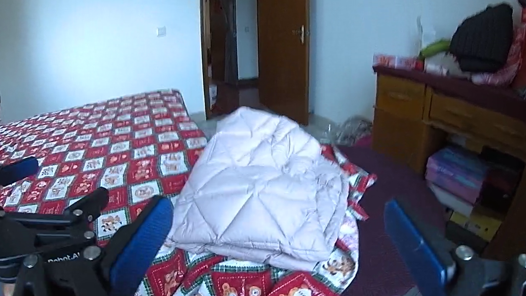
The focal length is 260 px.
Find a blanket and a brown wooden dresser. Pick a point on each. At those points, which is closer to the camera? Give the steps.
Blanket: at (262, 196), depth ≈ 30.8 cm
Brown wooden dresser: at (420, 108), depth ≈ 104.5 cm
Comparison: 30.8 < 104.5
Closer to the camera: blanket
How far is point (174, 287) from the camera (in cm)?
26.2
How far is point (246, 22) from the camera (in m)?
3.498
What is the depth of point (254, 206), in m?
0.294
